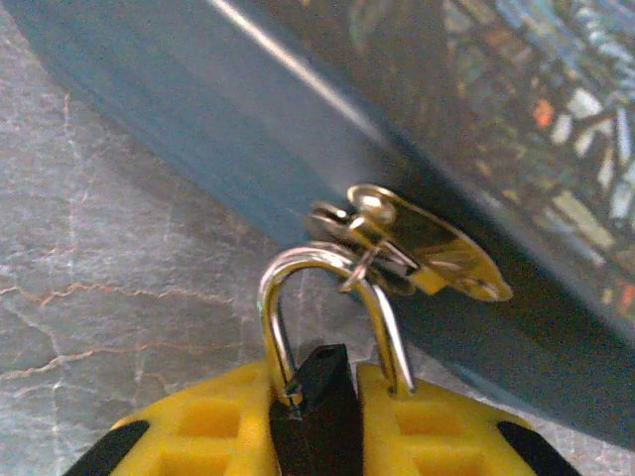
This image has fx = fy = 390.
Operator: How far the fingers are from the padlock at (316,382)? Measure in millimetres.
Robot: 22 mm
